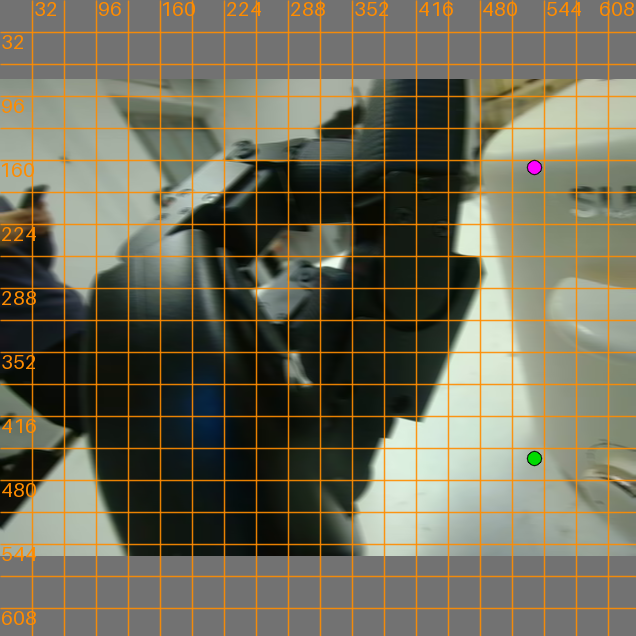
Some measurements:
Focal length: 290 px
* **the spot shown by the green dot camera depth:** 16.8 cm
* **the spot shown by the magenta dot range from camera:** 8.1 cm
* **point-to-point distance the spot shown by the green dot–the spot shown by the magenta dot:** 16.6 cm
